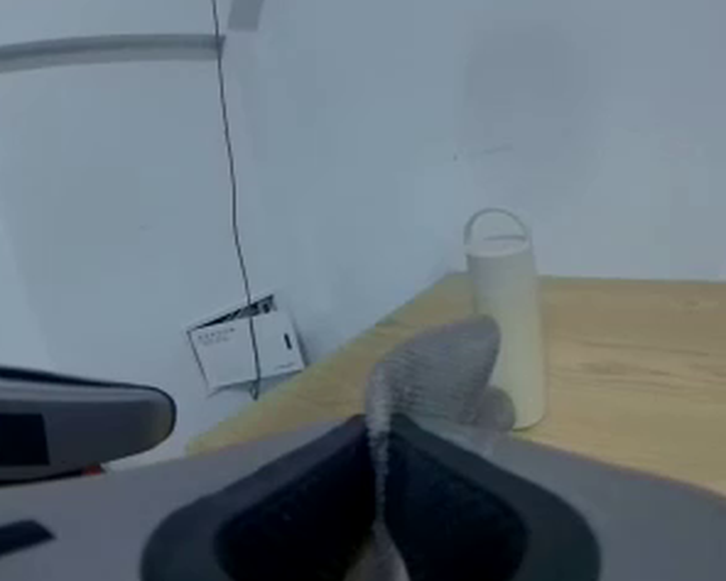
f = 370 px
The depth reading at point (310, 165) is 98 cm.
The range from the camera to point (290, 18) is 81 cm.
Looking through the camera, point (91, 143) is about 75 cm away.
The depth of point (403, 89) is 69 cm.
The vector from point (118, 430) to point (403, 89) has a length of 75 cm.
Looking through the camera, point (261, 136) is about 104 cm away.
